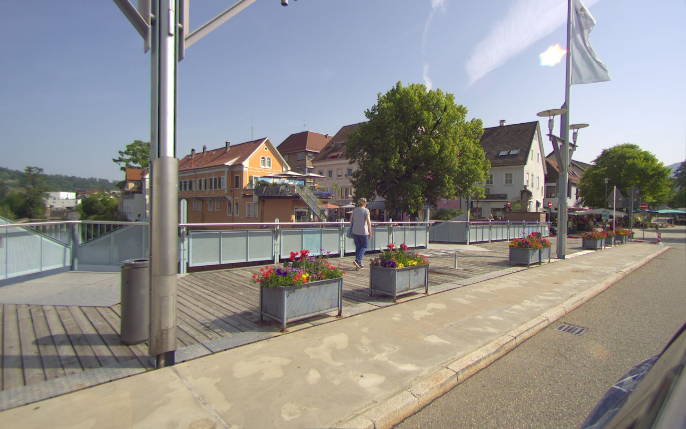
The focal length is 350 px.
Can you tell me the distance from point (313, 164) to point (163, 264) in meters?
58.8

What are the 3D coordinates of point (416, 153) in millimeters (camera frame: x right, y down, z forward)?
(6471, -4519, 29374)

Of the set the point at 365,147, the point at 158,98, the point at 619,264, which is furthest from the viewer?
the point at 365,147

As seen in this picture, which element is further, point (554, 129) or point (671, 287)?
point (554, 129)

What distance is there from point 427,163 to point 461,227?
15.3 metres

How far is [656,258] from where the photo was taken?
12789 millimetres

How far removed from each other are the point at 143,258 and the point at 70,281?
1265 millimetres

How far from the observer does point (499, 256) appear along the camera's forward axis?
11.3m

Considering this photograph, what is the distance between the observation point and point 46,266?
6.63 meters

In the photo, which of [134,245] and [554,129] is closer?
[134,245]

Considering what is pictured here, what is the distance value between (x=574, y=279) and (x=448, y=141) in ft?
72.7

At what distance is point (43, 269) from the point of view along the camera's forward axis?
6.55m

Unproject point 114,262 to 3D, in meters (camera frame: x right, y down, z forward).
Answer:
(-4.60, 1.03, 7.29)

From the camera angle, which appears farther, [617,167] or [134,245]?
[617,167]

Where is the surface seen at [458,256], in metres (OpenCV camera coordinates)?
(3.70, 1.37, 10.94)

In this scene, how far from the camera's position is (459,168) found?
94.1 ft

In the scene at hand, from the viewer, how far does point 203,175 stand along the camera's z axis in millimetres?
55308

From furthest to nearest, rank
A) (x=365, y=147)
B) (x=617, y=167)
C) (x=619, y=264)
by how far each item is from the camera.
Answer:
1. (x=617, y=167)
2. (x=365, y=147)
3. (x=619, y=264)

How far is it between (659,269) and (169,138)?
1306 centimetres

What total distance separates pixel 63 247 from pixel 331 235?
6.07 m

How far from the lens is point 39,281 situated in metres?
6.18

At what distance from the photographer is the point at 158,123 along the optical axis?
313 cm

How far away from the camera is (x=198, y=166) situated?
184ft
